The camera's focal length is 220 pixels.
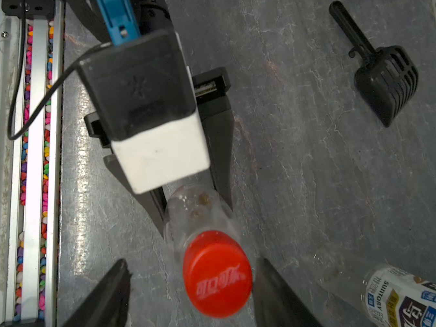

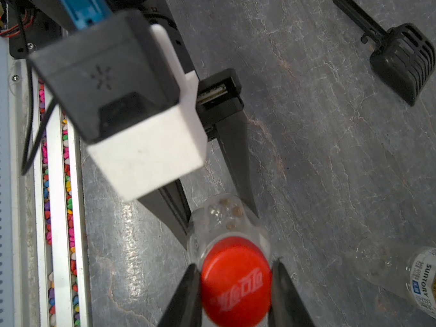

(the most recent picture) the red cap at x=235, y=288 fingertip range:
1.0 cm
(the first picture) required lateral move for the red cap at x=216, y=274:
Right
